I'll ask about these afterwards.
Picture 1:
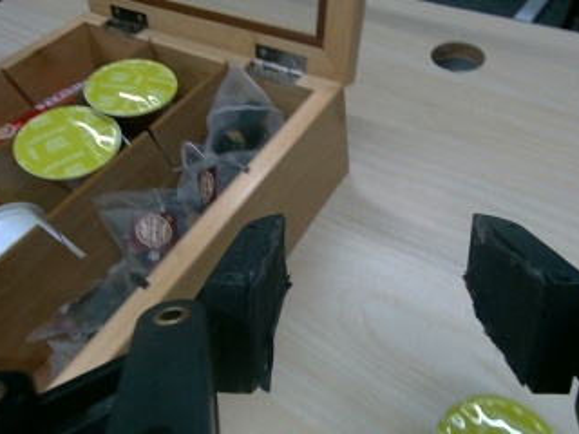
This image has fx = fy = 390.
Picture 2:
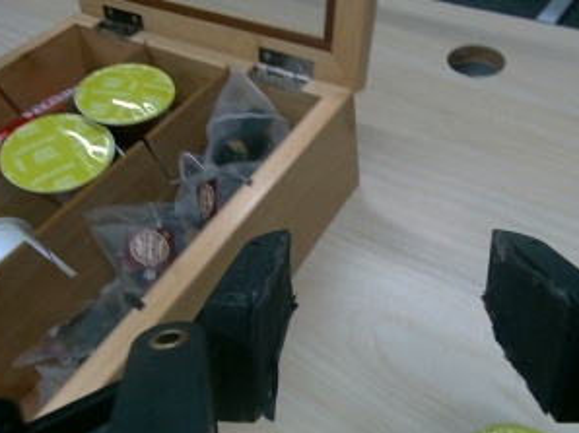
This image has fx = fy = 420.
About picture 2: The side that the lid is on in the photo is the left.
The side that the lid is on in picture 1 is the left.
